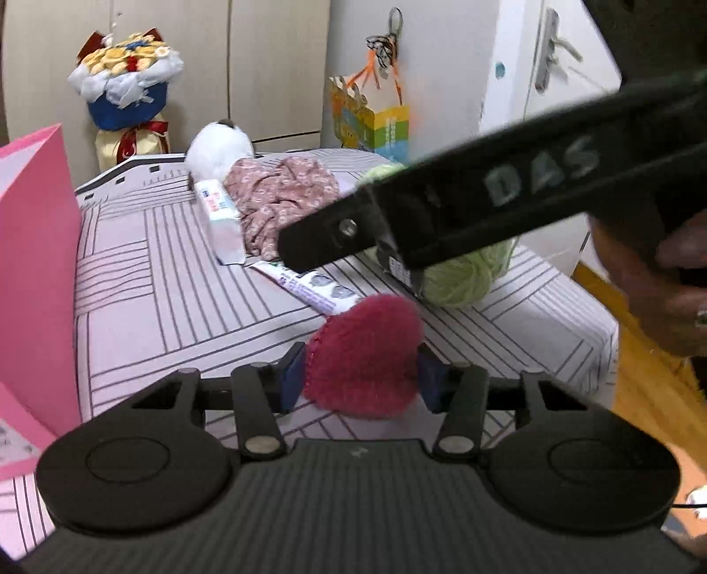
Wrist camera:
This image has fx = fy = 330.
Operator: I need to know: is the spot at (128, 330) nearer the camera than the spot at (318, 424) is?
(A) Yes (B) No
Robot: B
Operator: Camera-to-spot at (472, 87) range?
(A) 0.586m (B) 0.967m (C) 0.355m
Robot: A
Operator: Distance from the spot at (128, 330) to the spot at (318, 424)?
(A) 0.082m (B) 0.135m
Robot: B
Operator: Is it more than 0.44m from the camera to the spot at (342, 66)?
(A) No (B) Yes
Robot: B
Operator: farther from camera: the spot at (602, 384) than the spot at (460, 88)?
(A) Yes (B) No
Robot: B
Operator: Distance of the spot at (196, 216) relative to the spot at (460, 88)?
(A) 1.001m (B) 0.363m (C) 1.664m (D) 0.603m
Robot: D
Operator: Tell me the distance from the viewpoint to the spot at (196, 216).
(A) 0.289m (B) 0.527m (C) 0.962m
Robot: A
